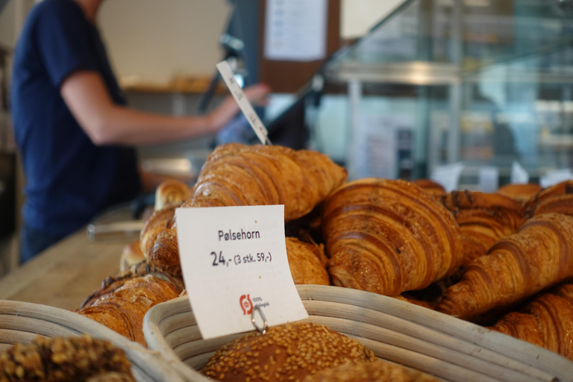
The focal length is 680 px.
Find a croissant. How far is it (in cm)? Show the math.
Position in the image: (266, 179)
Edges: (198, 179), (345, 177)
Apparent span = √((345 - 198)² + (179 - 177)²) = 147 px
True span ≈ 13.0 cm
Depth = focal length · true span / apparent span = 680 · 13.0 / 147 = 60.1 cm
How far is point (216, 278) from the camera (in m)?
0.45
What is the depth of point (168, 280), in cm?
55.9
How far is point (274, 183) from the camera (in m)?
0.58
